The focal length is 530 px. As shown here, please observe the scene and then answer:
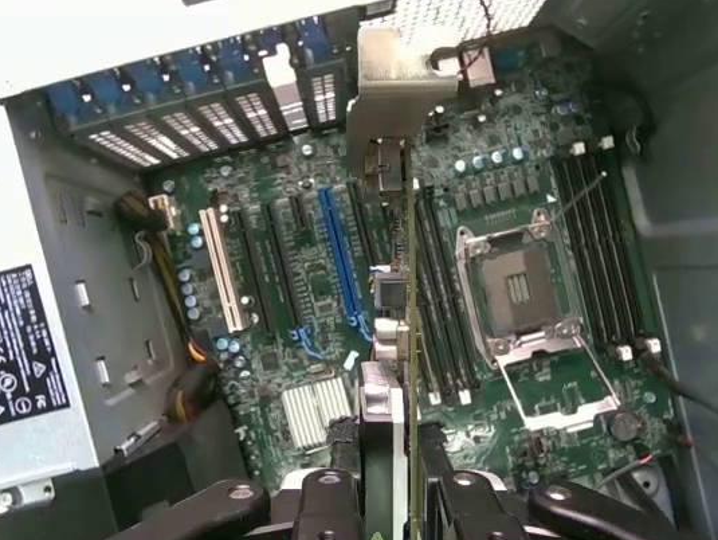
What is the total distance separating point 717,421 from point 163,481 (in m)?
0.335

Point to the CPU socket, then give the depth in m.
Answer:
[518, 289], 0.373 m

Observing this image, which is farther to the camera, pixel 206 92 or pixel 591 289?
pixel 591 289

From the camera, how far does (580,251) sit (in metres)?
0.372

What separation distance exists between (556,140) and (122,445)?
331mm

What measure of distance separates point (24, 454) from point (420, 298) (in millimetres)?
244

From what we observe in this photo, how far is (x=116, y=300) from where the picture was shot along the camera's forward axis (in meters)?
0.287

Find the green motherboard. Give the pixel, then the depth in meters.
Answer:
[289, 313], 0.367 meters

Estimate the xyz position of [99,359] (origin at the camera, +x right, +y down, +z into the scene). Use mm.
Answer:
(-125, 43, 252)

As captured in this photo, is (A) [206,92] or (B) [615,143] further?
(B) [615,143]

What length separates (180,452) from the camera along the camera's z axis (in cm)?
25.8

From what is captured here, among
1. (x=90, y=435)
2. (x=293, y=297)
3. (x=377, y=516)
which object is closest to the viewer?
(x=377, y=516)

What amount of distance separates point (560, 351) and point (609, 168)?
0.133 metres

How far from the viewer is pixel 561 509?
0.310ft

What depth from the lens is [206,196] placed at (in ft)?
1.217

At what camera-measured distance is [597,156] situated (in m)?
0.371

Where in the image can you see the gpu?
(385, 415)

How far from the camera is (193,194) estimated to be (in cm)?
37.1

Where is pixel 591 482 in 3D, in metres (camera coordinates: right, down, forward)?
(0.167, 0.153, 0.374)

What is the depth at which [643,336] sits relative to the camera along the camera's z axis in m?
0.365
